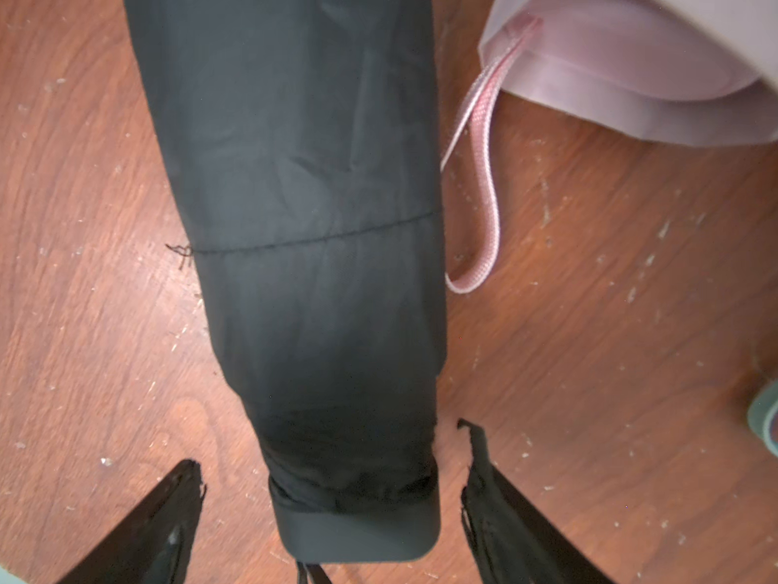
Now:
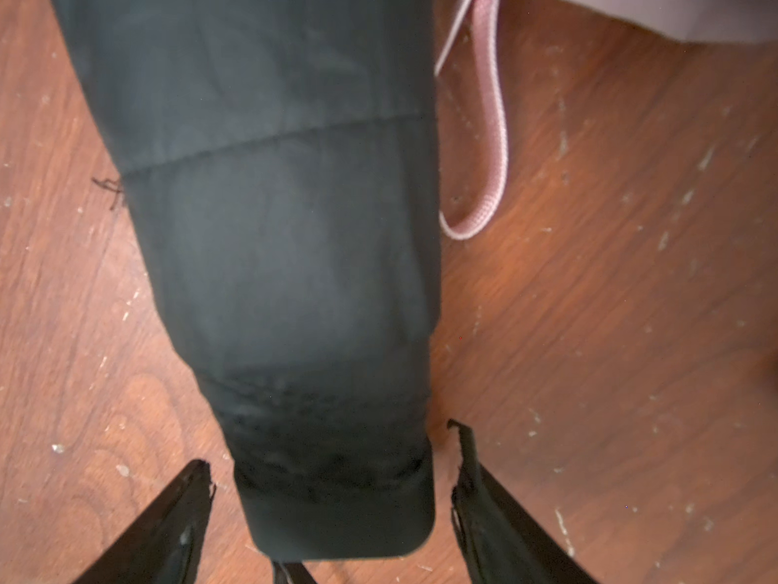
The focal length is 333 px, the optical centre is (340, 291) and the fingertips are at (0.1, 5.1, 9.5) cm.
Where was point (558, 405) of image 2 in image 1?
[547, 431]
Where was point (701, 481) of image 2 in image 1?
[673, 500]
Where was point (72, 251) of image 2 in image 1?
[131, 292]
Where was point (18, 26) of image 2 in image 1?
[100, 112]
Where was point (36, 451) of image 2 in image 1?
[86, 463]
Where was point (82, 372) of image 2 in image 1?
[132, 394]
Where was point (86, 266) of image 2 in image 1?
[142, 305]
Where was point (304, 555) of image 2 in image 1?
[326, 559]
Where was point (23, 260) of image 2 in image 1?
[89, 299]
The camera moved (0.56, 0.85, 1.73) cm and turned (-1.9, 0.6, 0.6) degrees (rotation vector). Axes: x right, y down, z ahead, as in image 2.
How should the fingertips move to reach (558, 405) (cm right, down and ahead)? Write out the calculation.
In image 1: (547, 431)
Lens distortion: small
Corrected for the turn = (547, 431) rotated by (1.9, -0.6, -0.6) degrees = (541, 415)
Disparity in x = 541 − 558 = -17 px
Pixels from centre = 541 − 340 = 201 px
Depth = (focal length × move right − pixels from centre × move ahead) / disparity = (333 × 0.56 − 201 × 1.73) / (-17) = (186.48 − 347.73) / (-17) = -161.25 / (-17) = 9.5 cm
Right of the camera ≈ 6.3 cm
Down from the camera ≈ 3.1 cm
From the fingertips = (right, down, depth) − fingertips = (6.3, 3.1, 9.5) − (0.1, 5.1, 9.5) = (6.2, -2.0, 0.0) cm
Between the fingers? no
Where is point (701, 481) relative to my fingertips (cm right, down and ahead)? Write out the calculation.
In image 1: (673, 500)
Lens distortion: small
Corrected for the turn = (673, 500) rotated by (1.9, -0.6, -0.6) degrees = (662, 480)
Disparity in x = 662 − 701 = -39 px
Pixels from centre = 662 − 340 = 322 px
Depth = (focal length × move right − pixels from centre × move ahead) / disparity = (333 × 0.56 − 322 × 1.73) / (-39) = (186.48 − 557.06) / (-39) = -370.58 / (-39) = 9.5 cm
Right of the camera ≈ 10.4 cm
Down from the camera ≈ 5.1 cm
From the fingertips = (right, down, depth) − fingertips = (10.4, 5.1, 9.5) − (0.1, 5.1, 9.5) = (10.3, 0.0, 0.0) cm
Between the fingers? no
